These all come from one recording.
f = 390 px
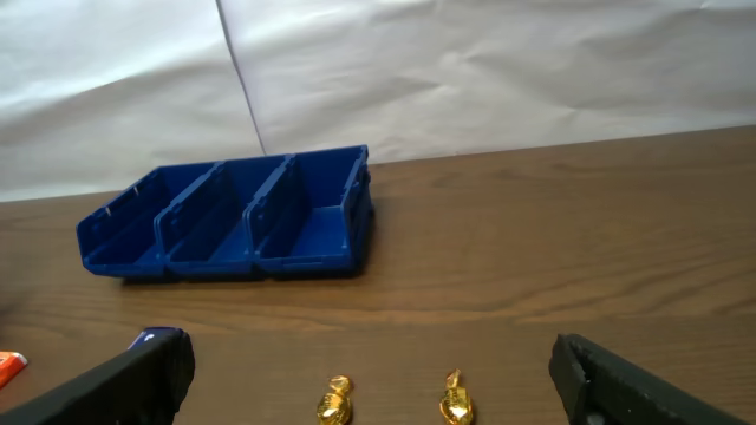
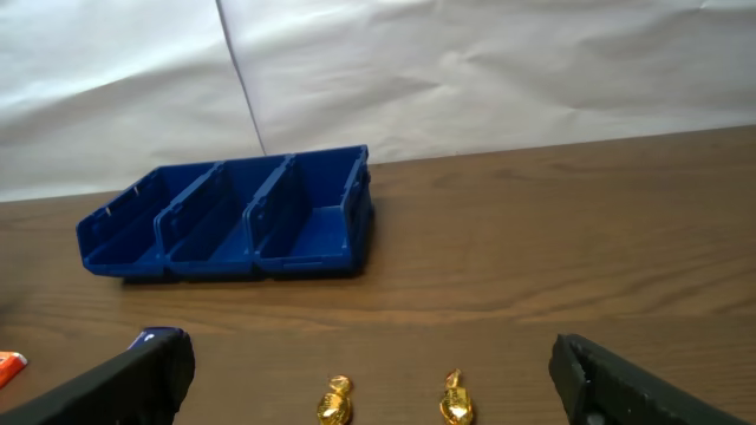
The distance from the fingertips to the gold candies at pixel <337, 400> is 7 in.
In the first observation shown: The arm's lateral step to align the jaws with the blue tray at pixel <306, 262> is 3 in to the left.
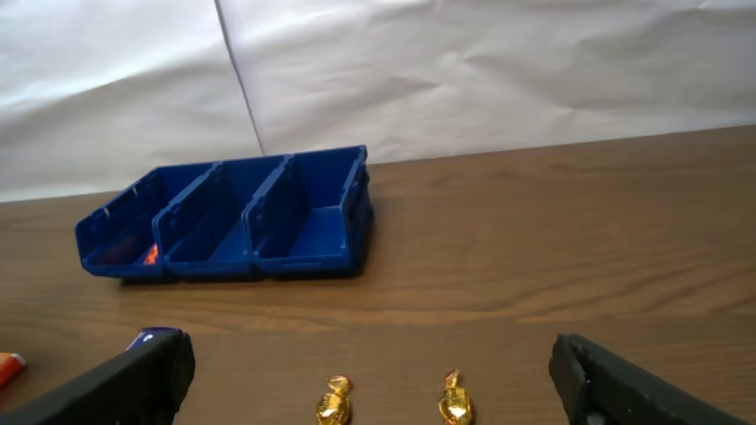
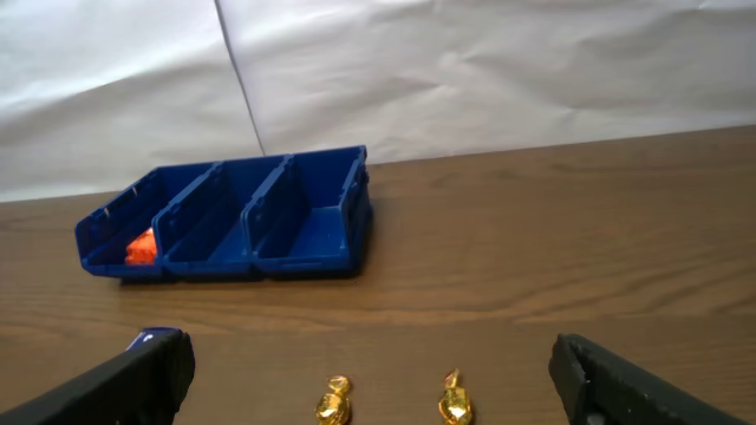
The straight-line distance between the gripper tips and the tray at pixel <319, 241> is 14 in.
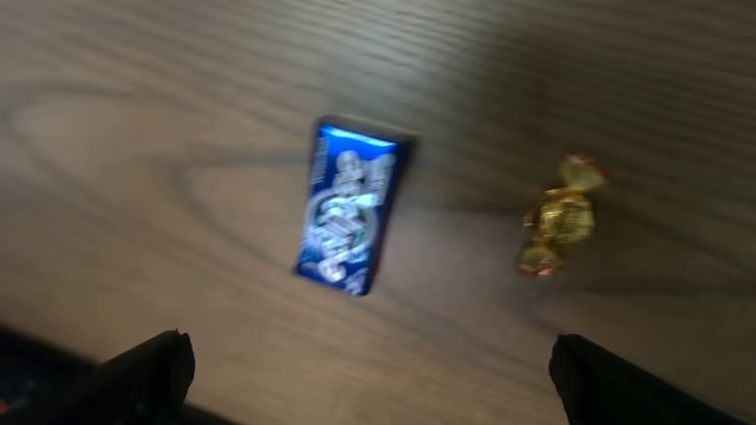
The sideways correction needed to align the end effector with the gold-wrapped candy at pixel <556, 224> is 3 in to the right.
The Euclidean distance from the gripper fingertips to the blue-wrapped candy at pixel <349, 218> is 3 in.
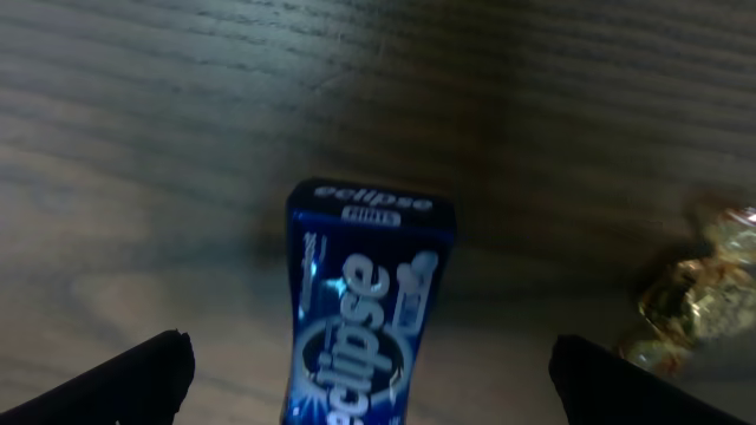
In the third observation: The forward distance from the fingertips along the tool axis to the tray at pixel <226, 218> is 14 in.
